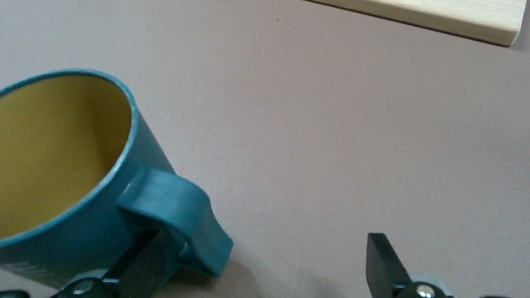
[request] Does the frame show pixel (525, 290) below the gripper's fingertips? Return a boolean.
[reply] true
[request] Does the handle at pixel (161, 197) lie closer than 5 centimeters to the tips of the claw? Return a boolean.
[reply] false
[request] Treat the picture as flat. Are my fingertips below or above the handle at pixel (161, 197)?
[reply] below
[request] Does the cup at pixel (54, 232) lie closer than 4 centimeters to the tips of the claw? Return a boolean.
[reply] false
